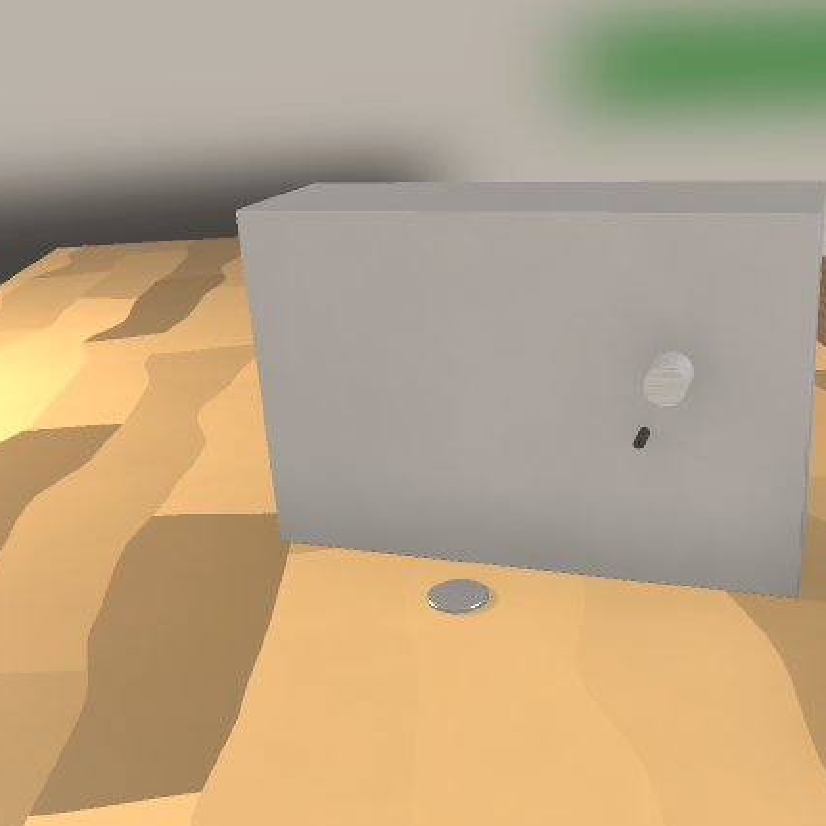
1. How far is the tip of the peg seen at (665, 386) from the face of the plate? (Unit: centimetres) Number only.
1.6
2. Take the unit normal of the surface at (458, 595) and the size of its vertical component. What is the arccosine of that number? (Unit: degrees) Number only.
0
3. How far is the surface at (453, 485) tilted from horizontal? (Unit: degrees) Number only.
90
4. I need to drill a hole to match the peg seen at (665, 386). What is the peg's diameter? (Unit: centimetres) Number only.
1.5
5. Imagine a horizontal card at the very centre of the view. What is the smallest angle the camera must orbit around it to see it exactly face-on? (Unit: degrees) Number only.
70
